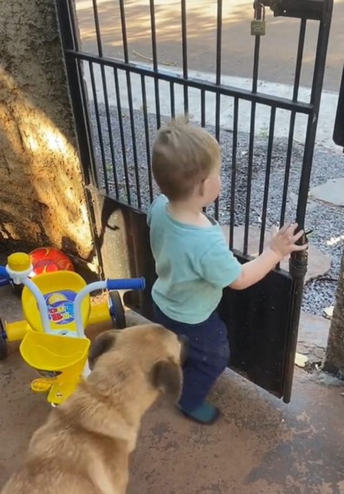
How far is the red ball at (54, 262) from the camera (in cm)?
373.6
